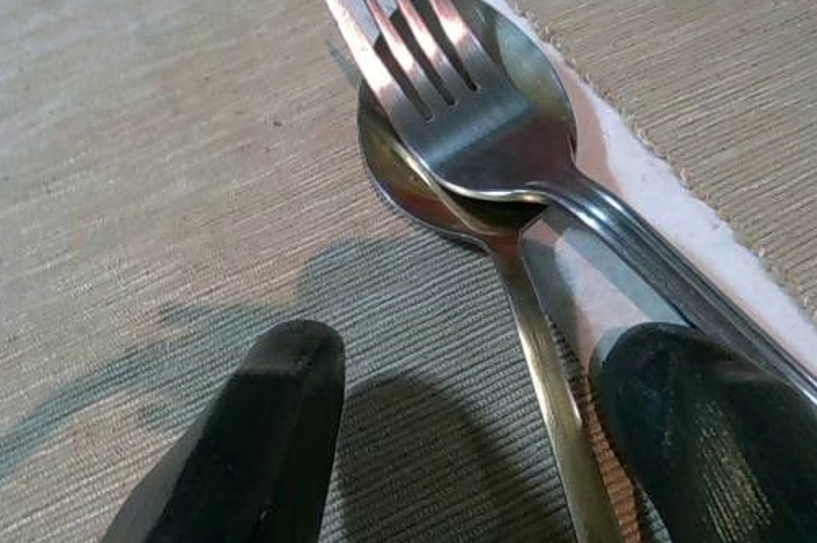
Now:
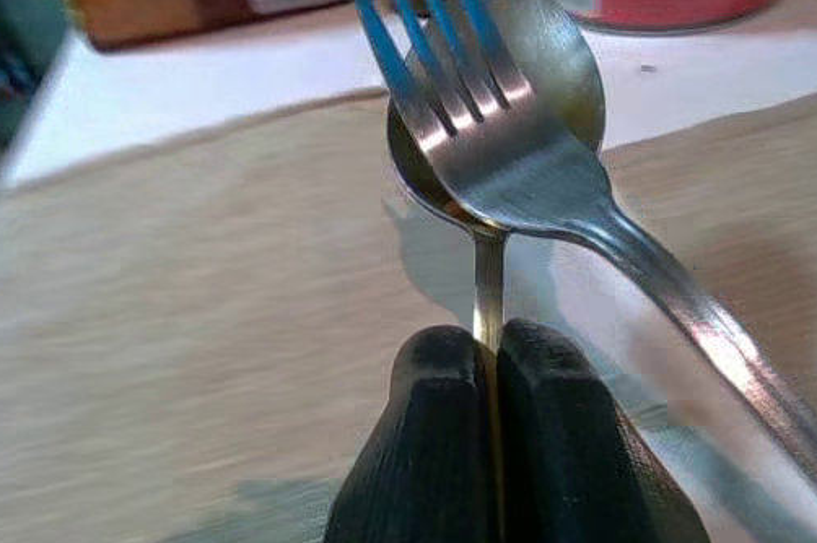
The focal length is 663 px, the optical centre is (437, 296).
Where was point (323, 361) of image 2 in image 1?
[150, 153]
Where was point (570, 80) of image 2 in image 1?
moved
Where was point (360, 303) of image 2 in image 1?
[185, 88]
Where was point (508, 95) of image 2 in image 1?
moved
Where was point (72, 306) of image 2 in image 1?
out of view
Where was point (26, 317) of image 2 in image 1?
out of view
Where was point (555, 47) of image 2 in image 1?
moved
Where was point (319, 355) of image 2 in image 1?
[146, 147]
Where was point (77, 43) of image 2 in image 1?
out of view
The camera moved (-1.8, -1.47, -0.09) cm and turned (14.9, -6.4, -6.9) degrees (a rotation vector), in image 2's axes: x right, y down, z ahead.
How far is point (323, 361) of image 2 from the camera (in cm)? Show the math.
In image 1: (150, 153)
Lens distortion: small
Corrected for the turn = (150, 153) rotated by (-14.9, 6.4, 6.9) degrees = (248, 303)
Disparity in x = 248 - 323 = -75 px
Pixels from centre = 248 - 437 = -189 px
Depth = (focal length · move right - pixels from centre · move ahead) / disparity = (663 · (-1.8) - (-189) · (-0.09)) / (-75) = (-1193.4 - 17.01) / (-75) = -1210.41 / (-75) = 16.1 cm
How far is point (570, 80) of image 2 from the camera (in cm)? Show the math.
In image 1: it moved, so can't triangulate
Depth ≈ 13.5 cm
